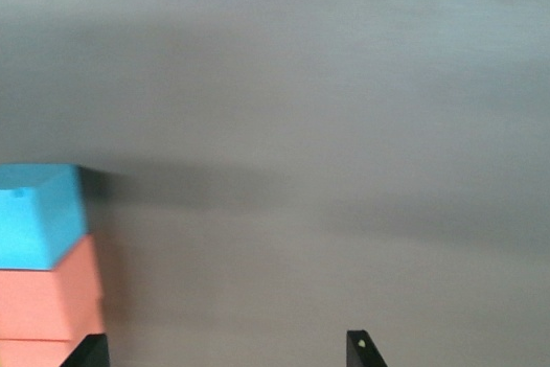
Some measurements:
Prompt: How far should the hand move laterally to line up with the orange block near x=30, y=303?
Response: My estimate is 5.9 inches to the left.

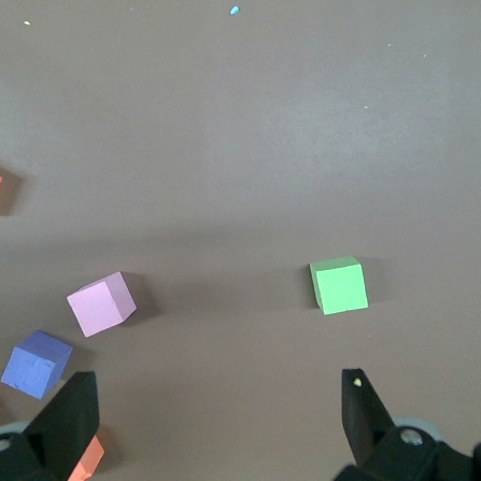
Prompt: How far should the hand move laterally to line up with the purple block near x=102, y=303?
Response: My estimate is 7.1 inches to the left.

